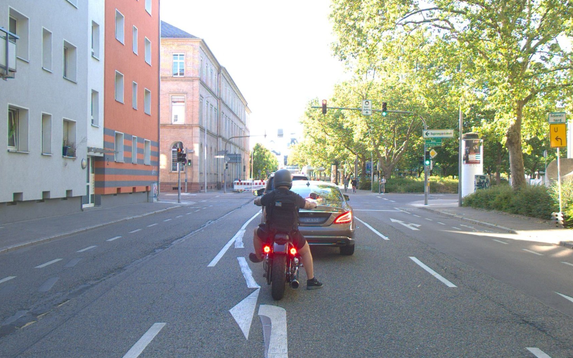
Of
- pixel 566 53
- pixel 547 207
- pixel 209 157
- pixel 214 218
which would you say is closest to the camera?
pixel 547 207

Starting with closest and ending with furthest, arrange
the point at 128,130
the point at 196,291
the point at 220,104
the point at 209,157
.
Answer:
the point at 196,291
the point at 128,130
the point at 209,157
the point at 220,104

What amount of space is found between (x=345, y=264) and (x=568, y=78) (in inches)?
804

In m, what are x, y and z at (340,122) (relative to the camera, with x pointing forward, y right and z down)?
(71.33, 7.09, -7.08)

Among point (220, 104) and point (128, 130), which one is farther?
point (220, 104)

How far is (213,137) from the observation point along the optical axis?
59110 mm

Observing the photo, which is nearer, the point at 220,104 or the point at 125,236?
the point at 125,236

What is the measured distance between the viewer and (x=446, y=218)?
2170 cm

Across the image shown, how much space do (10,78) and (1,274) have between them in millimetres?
6768

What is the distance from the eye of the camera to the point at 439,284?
799 cm

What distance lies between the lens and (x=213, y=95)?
59.3 meters

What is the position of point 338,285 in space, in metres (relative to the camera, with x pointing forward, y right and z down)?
(7.77, 0.74, 1.46)

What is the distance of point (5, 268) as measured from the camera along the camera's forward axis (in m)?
9.87

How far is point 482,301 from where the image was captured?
6.89 m

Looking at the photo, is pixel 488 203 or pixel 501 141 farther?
pixel 501 141

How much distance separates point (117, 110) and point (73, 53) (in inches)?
195

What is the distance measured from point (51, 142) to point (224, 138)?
4612cm

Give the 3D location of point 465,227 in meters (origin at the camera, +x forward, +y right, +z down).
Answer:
(18.12, 6.05, 1.55)

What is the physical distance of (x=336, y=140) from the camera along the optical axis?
248 feet

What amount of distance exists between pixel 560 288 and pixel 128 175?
23.2 m

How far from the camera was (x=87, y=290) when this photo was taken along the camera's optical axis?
7858 mm

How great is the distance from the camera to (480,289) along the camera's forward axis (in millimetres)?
7526

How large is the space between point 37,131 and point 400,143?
186 feet
